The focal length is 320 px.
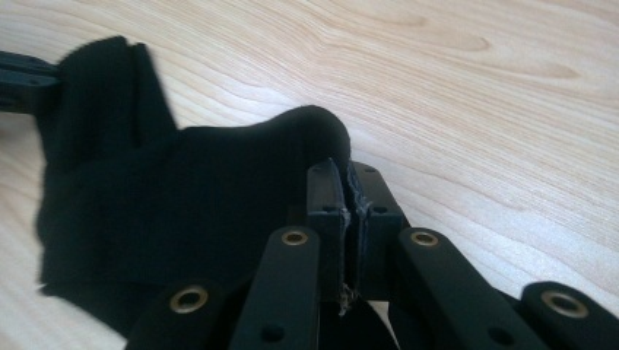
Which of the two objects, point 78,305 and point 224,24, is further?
point 224,24

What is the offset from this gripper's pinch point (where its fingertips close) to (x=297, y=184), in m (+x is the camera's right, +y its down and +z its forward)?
(-0.015, -0.002, 0.046)

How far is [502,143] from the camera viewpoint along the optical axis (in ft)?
0.56

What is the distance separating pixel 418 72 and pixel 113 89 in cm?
18.5

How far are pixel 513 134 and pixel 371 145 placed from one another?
3.03 inches

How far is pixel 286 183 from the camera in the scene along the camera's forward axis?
16.0 centimetres

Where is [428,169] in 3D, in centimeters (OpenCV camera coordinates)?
(6.3, -0.3, 16.7)

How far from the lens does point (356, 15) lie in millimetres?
213

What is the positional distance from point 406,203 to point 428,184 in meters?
0.02

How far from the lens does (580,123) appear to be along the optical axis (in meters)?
0.17

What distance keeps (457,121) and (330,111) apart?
0.234ft

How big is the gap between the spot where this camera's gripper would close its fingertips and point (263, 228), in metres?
0.05

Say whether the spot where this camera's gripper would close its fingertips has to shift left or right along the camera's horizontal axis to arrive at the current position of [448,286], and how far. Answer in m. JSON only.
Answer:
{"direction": "right", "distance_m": 0.016}

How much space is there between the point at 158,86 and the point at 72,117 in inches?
1.99

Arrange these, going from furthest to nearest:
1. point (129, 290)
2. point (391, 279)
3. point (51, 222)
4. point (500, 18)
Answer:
point (500, 18), point (51, 222), point (129, 290), point (391, 279)

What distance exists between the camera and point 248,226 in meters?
0.15

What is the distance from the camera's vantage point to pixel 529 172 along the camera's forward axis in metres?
0.16

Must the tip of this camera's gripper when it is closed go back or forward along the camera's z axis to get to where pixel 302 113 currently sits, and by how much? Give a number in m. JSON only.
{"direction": "forward", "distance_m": 0.062}

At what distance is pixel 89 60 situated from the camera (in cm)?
19.4

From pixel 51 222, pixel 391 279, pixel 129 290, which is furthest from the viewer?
pixel 51 222

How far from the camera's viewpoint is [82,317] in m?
0.15

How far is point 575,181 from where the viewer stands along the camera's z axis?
15.9 cm

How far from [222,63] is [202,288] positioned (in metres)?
0.17

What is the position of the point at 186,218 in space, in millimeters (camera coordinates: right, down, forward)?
(-63, 22, 161)

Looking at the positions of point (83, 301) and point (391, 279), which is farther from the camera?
point (83, 301)

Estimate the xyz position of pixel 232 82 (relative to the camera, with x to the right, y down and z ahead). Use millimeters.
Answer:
(-47, -58, 198)

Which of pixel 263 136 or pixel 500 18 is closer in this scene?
pixel 263 136
